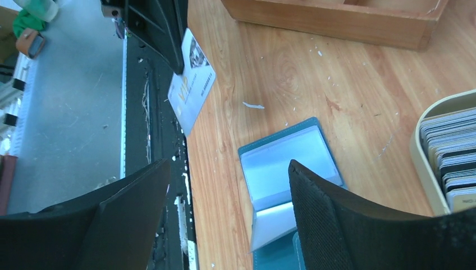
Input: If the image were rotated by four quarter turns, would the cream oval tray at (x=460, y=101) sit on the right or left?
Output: right
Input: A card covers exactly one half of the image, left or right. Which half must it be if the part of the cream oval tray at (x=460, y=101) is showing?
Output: left
